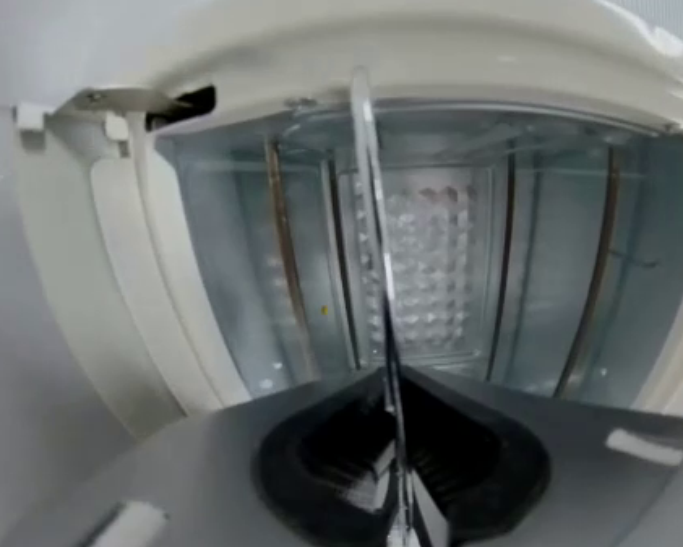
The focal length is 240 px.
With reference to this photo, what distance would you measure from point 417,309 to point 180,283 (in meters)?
0.304

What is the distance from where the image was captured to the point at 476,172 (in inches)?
9.51

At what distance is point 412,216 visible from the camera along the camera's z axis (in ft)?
0.922

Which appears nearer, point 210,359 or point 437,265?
point 210,359

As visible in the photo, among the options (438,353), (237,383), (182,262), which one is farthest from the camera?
(438,353)

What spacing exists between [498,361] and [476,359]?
0.054 metres

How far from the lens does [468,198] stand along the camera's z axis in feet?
0.842

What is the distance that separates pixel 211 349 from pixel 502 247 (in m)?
0.285

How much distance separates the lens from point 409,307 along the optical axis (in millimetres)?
329

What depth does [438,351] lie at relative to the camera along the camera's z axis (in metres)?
0.350

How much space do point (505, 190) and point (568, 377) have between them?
19.3 cm

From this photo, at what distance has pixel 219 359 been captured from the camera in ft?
0.283

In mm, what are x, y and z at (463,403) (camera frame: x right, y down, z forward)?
(37, 42, 67)

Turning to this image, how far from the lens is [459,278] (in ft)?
0.979

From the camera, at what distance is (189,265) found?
7.4 centimetres

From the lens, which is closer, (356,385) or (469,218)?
(356,385)

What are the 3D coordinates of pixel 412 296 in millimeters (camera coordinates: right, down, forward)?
(96, 32, 322)

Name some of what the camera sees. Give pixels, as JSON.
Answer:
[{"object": "rack", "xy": [367, 213]}]
